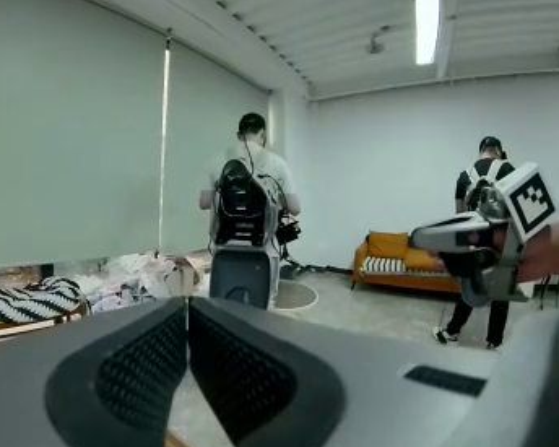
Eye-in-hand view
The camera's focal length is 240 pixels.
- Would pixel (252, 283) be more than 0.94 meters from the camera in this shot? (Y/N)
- Y.
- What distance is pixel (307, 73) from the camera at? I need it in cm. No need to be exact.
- Approximately 313 centimeters.
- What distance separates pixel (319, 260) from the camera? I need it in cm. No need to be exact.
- Approximately 405 centimeters.
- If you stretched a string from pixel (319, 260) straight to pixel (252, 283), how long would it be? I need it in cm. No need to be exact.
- Approximately 289 centimeters.
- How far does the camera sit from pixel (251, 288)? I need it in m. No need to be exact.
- Approximately 1.27 meters.
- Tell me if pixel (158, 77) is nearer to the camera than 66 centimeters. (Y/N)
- N.
